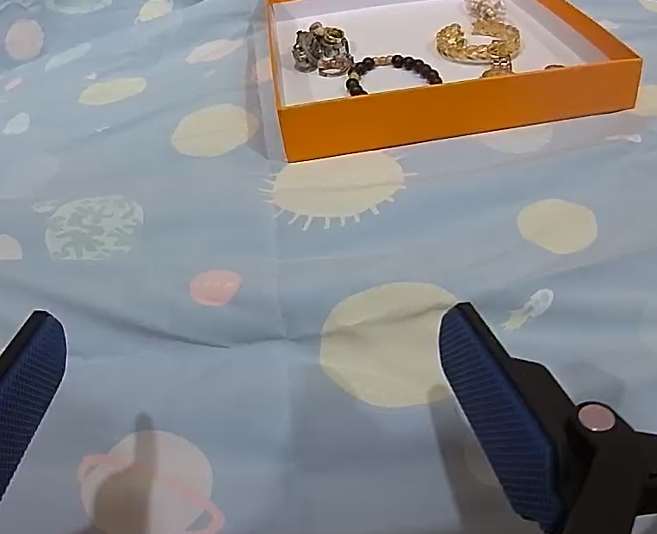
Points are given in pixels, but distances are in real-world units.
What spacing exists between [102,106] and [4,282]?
161 mm

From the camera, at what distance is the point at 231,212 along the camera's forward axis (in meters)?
0.24

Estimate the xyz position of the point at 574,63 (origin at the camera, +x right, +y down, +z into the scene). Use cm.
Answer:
(16.2, -12.0, 29.7)

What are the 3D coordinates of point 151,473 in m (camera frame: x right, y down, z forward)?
(-0.052, 0.067, 0.153)

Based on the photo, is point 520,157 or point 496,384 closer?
point 496,384

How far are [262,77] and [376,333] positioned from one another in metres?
0.21

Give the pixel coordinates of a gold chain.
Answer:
(481, 42)

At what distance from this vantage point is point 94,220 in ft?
0.79

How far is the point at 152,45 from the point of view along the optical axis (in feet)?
1.23

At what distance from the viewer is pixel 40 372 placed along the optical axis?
0.09 m

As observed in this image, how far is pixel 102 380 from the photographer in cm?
17.9

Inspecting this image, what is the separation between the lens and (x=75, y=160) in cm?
28.1

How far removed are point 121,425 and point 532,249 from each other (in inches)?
6.40

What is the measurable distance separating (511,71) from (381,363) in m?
0.22

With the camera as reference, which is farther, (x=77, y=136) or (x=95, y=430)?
(x=77, y=136)

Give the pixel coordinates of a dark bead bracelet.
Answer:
[391, 72]

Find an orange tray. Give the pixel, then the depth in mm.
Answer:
[455,122], 249 mm

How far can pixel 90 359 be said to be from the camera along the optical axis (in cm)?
18.6

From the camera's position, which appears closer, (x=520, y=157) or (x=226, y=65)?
(x=520, y=157)

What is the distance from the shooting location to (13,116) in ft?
1.10
